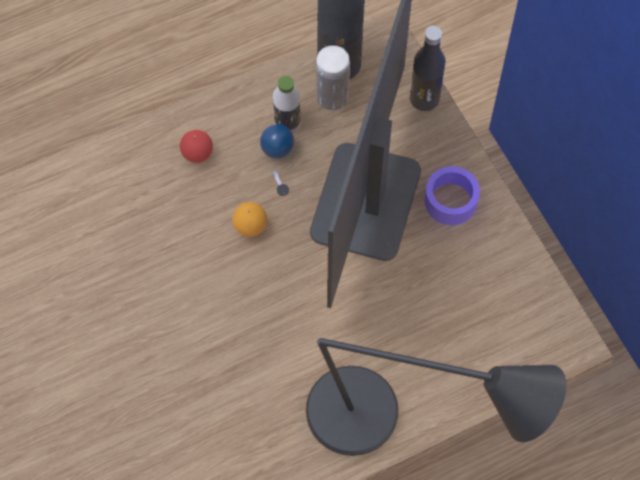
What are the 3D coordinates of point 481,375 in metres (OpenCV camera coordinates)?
(0.244, 0.204, 2.134)

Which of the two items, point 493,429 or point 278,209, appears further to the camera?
point 493,429

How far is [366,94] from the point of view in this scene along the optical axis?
2.775 meters

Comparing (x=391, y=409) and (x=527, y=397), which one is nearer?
(x=527, y=397)

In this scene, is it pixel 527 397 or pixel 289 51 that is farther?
pixel 289 51

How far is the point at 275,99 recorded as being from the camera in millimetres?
2643

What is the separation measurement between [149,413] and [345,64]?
737 millimetres

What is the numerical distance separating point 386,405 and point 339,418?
0.086 metres

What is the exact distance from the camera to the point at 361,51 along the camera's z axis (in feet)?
9.000

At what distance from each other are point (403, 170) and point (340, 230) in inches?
16.38

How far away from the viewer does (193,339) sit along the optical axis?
256.0cm

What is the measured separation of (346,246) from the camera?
2485mm

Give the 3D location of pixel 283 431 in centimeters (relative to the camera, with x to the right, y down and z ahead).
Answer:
(-6.4, 33.7, 248.8)

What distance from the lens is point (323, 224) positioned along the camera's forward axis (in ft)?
8.680

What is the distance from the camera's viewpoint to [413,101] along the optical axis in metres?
2.748

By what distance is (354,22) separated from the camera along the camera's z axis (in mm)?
2610

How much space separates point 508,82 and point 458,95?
322 millimetres
